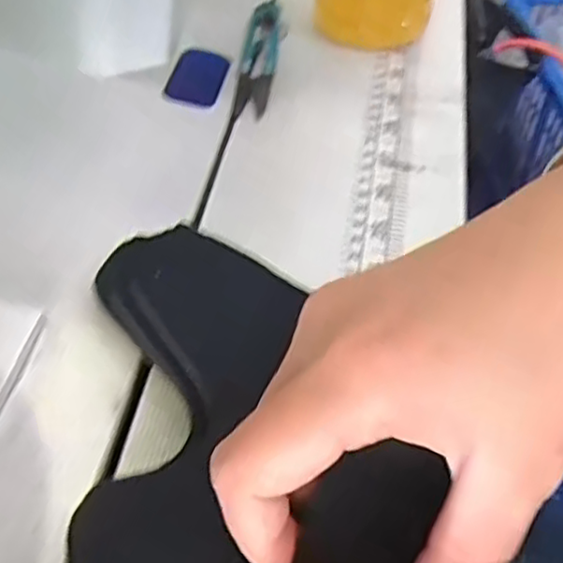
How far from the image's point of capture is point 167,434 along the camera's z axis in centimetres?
22.8

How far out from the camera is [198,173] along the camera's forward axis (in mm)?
330

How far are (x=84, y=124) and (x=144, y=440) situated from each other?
180 millimetres

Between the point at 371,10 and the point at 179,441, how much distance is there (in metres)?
0.273

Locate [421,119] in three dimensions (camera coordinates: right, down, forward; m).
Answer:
(0.073, -0.085, 0.357)

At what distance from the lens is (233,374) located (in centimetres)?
23.0

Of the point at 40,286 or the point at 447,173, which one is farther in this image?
the point at 447,173

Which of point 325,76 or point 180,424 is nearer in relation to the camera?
point 180,424

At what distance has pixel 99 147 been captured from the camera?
1.105 ft

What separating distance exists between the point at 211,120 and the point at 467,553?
252 millimetres

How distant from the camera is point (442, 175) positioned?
32.7 centimetres

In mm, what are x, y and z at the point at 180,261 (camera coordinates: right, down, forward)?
(-37, -7, 252)

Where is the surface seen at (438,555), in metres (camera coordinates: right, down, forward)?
(0.037, 0.065, 0.164)

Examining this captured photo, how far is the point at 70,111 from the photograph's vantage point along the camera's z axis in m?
0.340

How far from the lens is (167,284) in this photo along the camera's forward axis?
0.246 m

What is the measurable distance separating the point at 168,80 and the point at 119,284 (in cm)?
15.7

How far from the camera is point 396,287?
162mm

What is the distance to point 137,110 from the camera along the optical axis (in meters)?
0.349

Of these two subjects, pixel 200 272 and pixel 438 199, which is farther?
pixel 438 199

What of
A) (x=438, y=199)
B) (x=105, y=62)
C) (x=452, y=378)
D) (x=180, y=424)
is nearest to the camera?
(x=452, y=378)

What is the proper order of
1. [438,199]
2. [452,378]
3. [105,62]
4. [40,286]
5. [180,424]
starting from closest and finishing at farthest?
[452,378] → [180,424] → [40,286] → [438,199] → [105,62]

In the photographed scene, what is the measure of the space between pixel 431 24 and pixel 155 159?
0.189 m

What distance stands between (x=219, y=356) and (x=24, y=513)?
0.077m
